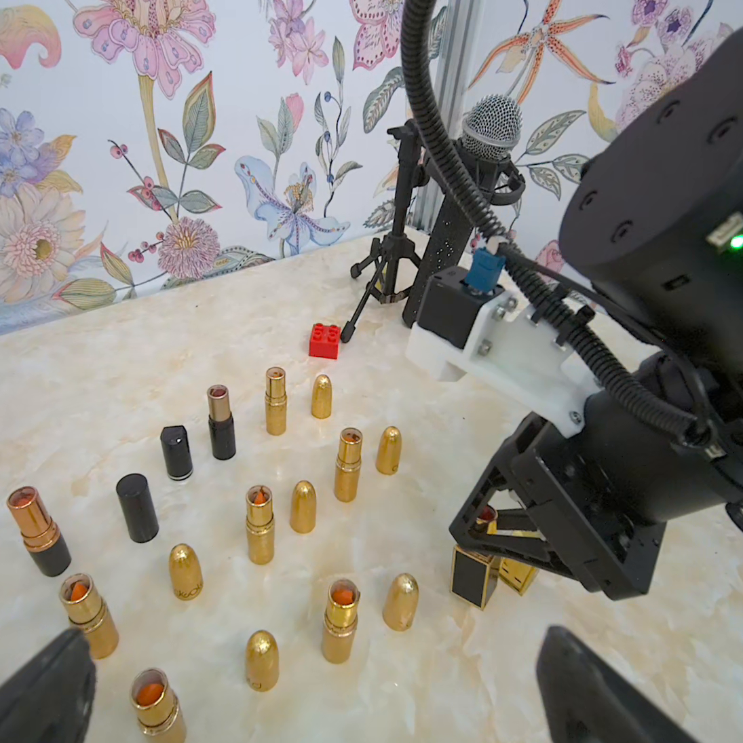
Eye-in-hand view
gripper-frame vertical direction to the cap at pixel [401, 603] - Down.
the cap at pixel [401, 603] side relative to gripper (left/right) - Right.
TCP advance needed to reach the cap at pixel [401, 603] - 13.1cm.
